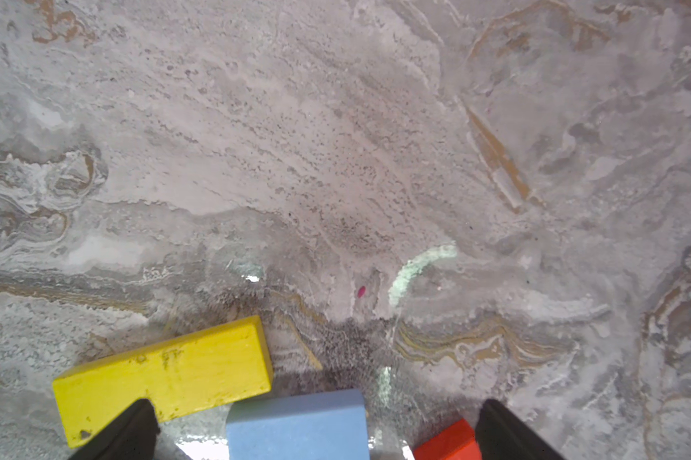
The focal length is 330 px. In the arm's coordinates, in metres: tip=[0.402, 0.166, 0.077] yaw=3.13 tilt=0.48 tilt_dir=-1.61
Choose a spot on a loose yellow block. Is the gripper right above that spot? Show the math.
Loose yellow block: pixel (163, 378)
Where the gripper would land: (312, 348)
Error right in the image ≈ -0.063 m
Error up in the image ≈ -0.008 m
Image right, in the arm's axes = (cos(yaw), sin(yaw)) = (cos(3.13), sin(3.13)) = (-1.000, 0.012)
Image up, in the arm's axes = (-sin(yaw), cos(yaw)) = (-0.012, -1.000)
Move = error right · image right + error up · image up = -0.063 · (-1.000, 0.012) + (-0.008) · (-0.012, -1.000) = (0.063, 0.007) m
Target = tip + move = (0.402, 0.166) + (0.063, 0.007) = (0.465, 0.173) m
Length of the move = √(0.063² + 0.007²) = 0.063 m
Lined up (within 0.02 m)? 0.063 ≥ 0.02, so no
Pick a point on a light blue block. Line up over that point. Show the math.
Light blue block: pixel (298, 438)
Where the gripper would land: (312, 348)
Error right in the image ≈ -0.006 m
Error up in the image ≈ -0.032 m
Image right, in the arm's axes = (cos(yaw), sin(yaw)) = (cos(3.13), sin(3.13)) = (-1.000, 0.012)
Image up, in the arm's axes = (-sin(yaw), cos(yaw)) = (-0.012, -1.000)
Move = error right · image right + error up · image up = -0.006 · (-1.000, 0.012) + (-0.032) · (-0.012, -1.000) = (0.006, 0.032) m
Target = tip + move = (0.402, 0.166) + (0.006, 0.032) = (0.408, 0.198) m
Length of the move = √(0.006² + 0.032²) = 0.033 m
Lined up already (within 0.02 m)? 0.033 ≥ 0.02, so no
